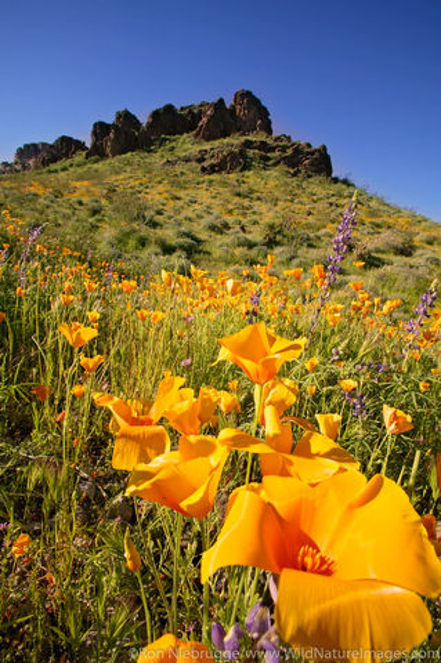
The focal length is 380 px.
How far is the surface at <253, 341> from where the picture was taken? (in cm) Just the number.
21.7
Between the purple lupine flower at <340, 245> and the mexican gold poppy at <183, 477>, which is further from where the shot was taken?
purple lupine flower
Can you tell how far the surface at <338, 529> is from the camera? (in cm) Just the number.
18.0
Could you estimate how far the surface at <351, 531> is from the camera? (in cm) Just the number.
17.7
Give the depth of the surface at <387, 497> relative to the camera. (in cm) Just the number.
17.0
